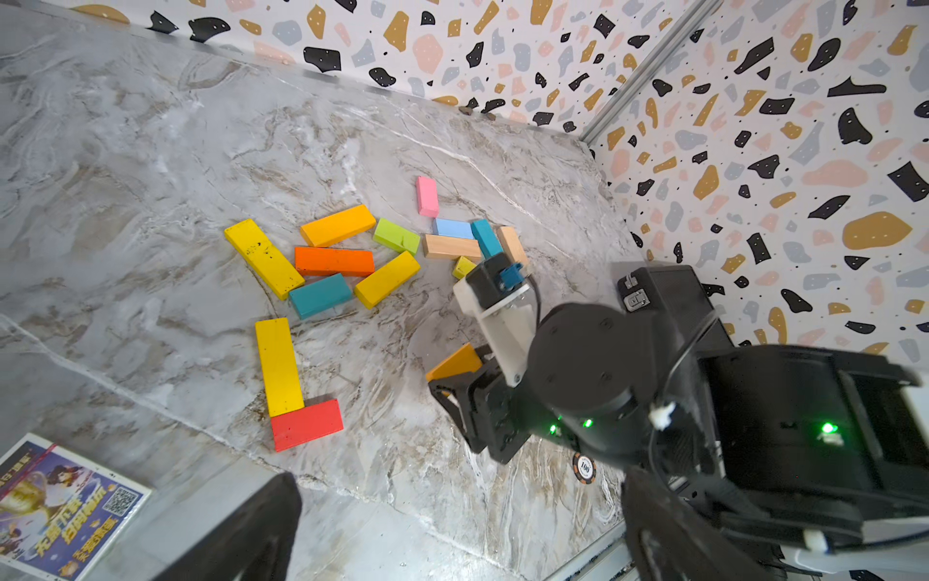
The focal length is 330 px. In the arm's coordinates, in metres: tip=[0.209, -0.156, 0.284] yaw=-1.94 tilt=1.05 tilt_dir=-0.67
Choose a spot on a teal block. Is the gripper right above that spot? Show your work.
Teal block: pixel (327, 293)
Spot straight below the gripper: (325, 493)
Gap right in the picture ≈ -0.034 m
Gap up in the picture ≈ 0.186 m
Picture right, in the arm's axes = (cos(yaw), sin(yaw)) = (cos(-1.94), sin(-1.94)) = (-0.361, -0.933)
Picture up, in the arm's axes = (-sin(yaw), cos(yaw)) = (0.933, -0.361)
Move = gap right * picture right + gap up * picture up = -0.034 * (-0.361, -0.933) + 0.186 * (0.933, -0.361) = (0.186, -0.035) m
Target = tip + move = (0.209, -0.156) + (0.186, -0.035) = (0.395, -0.191) m
Distance to move = sqrt(0.186^2 + (-0.035)^2) = 0.189 m
Lined up (within 0.02 m)? 0.189 >= 0.02, so no
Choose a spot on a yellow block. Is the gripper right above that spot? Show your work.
Yellow block: pixel (247, 236)
Spot straight below the gripper: (325, 493)
Gap right in the picture ≈ -0.126 m
Gap up in the picture ≈ 0.230 m
Picture right, in the arm's axes = (cos(yaw), sin(yaw)) = (cos(-1.94), sin(-1.94)) = (-0.361, -0.933)
Picture up, in the arm's axes = (-sin(yaw), cos(yaw)) = (0.933, -0.361)
Move = gap right * picture right + gap up * picture up = -0.126 * (-0.361, -0.933) + 0.230 * (0.933, -0.361) = (0.260, 0.035) m
Target = tip + move = (0.209, -0.156) + (0.260, 0.035) = (0.469, -0.121) m
Distance to move = sqrt(0.260^2 + 0.035^2) = 0.262 m
Lined up (within 0.02 m)? 0.262 >= 0.02, so no
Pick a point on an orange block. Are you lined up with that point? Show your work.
Orange block: pixel (314, 261)
Spot straight below the gripper: (325, 493)
Gap right in the picture ≈ -0.055 m
Gap up in the picture ≈ 0.222 m
Picture right, in the arm's axes = (cos(yaw), sin(yaw)) = (cos(-1.94), sin(-1.94)) = (-0.361, -0.933)
Picture up, in the arm's axes = (-sin(yaw), cos(yaw)) = (0.933, -0.361)
Move = gap right * picture right + gap up * picture up = -0.055 * (-0.361, -0.933) + 0.222 * (0.933, -0.361) = (0.227, -0.029) m
Target = tip + move = (0.209, -0.156) + (0.227, -0.029) = (0.436, -0.185) m
Distance to move = sqrt(0.227^2 + (-0.029)^2) = 0.229 m
Lined up (within 0.02 m)? 0.229 >= 0.02, so no
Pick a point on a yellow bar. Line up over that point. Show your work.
Yellow bar: pixel (395, 273)
Spot straight below the gripper: (325, 493)
Gap right in the picture ≈ 0.040 m
Gap up in the picture ≈ 0.233 m
Picture right, in the arm's axes = (cos(yaw), sin(yaw)) = (cos(-1.94), sin(-1.94)) = (-0.361, -0.933)
Picture up, in the arm's axes = (-sin(yaw), cos(yaw)) = (0.933, -0.361)
Move = gap right * picture right + gap up * picture up = 0.040 * (-0.361, -0.933) + 0.233 * (0.933, -0.361) = (0.203, -0.121) m
Target = tip + move = (0.209, -0.156) + (0.203, -0.121) = (0.412, -0.277) m
Distance to move = sqrt(0.203^2 + (-0.121)^2) = 0.236 m
Lined up before moving (within 0.02 m)? 0.236 >= 0.02, so no
